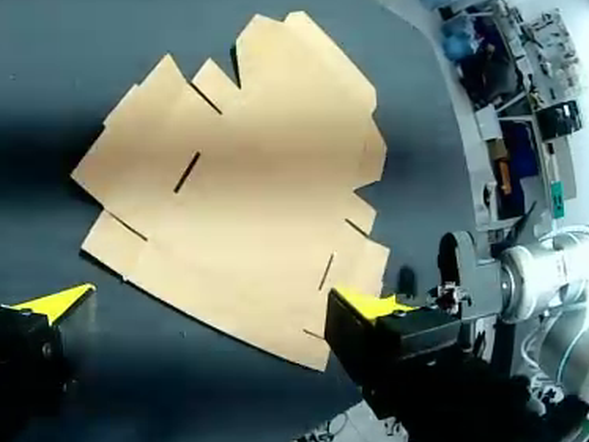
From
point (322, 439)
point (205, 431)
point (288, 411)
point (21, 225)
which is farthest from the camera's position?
point (322, 439)

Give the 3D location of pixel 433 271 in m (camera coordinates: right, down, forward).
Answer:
(0.251, 0.094, 0.554)

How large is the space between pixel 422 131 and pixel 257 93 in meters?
0.39

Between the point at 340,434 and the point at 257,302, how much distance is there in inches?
64.26

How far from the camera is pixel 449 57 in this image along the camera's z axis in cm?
319.3

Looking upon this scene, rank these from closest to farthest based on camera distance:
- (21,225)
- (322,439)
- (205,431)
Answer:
(21,225) < (205,431) < (322,439)

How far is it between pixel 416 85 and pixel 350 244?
406 millimetres

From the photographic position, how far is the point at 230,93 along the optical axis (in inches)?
12.08

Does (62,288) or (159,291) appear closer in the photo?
(62,288)

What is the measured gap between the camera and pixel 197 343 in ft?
0.87

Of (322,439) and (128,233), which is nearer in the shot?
(128,233)

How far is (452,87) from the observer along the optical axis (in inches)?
120.17

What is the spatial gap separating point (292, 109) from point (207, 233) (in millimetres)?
175

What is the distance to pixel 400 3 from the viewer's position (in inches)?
102.57

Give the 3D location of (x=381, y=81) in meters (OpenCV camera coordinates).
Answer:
(0.157, -0.226, 0.514)

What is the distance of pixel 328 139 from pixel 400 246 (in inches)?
7.92

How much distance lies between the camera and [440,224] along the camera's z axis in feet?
1.93

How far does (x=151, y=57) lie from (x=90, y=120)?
0.09m

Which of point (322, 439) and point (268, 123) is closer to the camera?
point (268, 123)

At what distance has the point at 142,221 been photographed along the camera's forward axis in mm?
240

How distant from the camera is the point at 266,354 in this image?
1.022ft

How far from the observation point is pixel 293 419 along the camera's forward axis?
33.0 cm

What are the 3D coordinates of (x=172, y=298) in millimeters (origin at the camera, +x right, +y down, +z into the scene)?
(-95, 65, 252)
